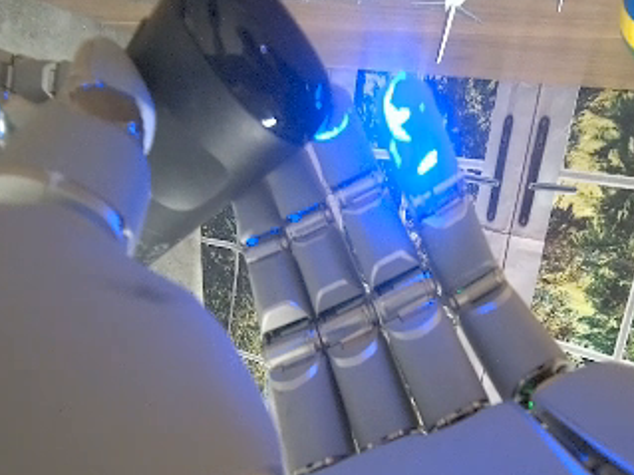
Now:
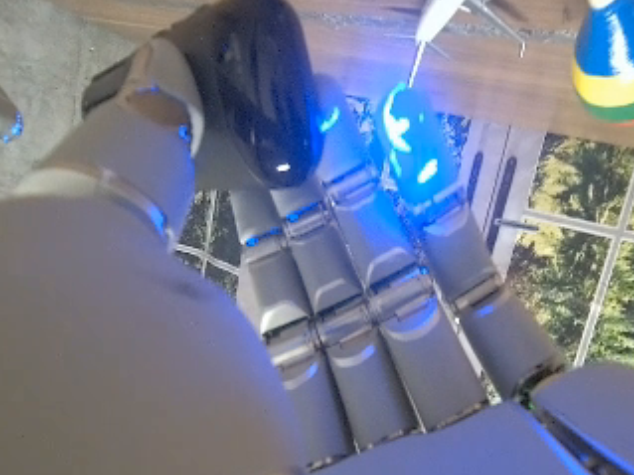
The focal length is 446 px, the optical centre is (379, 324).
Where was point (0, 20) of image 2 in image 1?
[25, 35]
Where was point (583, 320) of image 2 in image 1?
[629, 281]
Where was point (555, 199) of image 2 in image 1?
[593, 156]
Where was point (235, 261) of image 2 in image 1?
hidden
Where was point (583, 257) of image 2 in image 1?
[626, 214]
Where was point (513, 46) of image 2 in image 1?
[549, 0]
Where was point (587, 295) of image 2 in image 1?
[632, 254]
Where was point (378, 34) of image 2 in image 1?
[404, 4]
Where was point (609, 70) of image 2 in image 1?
out of view
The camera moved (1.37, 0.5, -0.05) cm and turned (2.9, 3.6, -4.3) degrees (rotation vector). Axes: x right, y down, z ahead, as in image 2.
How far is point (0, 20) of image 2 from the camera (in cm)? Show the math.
In image 1: (25, 35)
Lens distortion: small, but non-square pixels can throw off triangulation
Depth by eye: about 61.6 cm
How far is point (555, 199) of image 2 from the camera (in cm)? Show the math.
In image 1: (593, 156)
Lens distortion: small, but non-square pixels can throw off triangulation
Depth by eye: about 55.0 cm
